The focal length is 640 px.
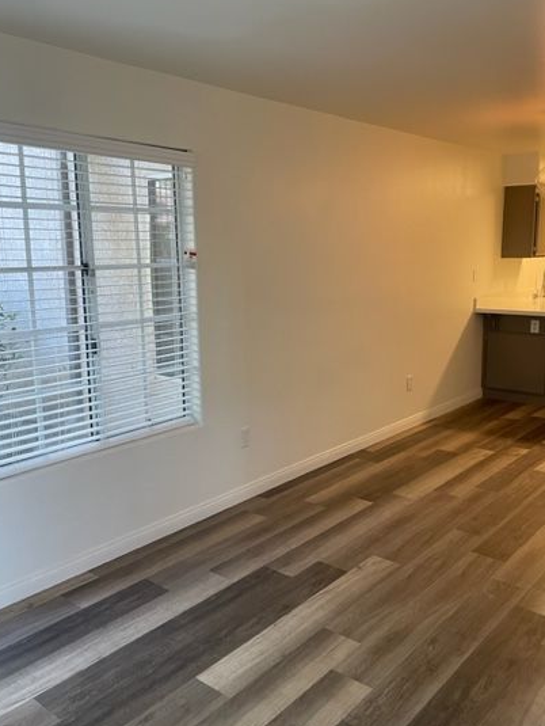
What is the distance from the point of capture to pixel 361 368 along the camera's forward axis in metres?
4.63

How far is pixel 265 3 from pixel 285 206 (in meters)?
1.67

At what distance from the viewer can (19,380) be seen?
274 centimetres

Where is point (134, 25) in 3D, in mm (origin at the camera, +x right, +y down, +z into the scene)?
(-519, -1275, 2392)

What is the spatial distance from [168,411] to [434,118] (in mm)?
2596

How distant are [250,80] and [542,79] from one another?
1472mm

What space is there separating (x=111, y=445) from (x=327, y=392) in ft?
5.61

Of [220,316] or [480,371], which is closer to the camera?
[220,316]

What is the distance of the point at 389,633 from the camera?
2482 millimetres

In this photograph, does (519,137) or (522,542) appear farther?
(519,137)

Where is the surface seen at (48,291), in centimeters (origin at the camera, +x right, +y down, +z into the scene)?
(-98, -31, 279)

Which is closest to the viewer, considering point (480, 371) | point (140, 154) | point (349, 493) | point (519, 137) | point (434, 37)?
point (434, 37)

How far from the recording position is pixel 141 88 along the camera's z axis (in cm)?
299

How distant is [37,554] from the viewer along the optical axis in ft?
9.31

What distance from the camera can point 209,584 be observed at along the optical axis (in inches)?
113

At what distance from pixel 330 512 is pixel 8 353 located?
1917 mm

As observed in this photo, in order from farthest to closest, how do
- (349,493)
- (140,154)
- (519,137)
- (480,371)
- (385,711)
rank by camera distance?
(480,371), (519,137), (349,493), (140,154), (385,711)

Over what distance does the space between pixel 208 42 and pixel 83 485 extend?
79.2 inches

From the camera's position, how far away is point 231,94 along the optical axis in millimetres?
3401

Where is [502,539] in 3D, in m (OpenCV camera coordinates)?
(1.17, 0.90, 3.24)

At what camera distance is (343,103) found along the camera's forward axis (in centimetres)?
373

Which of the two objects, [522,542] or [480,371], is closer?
[522,542]

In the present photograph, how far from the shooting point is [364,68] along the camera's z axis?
2.98 m
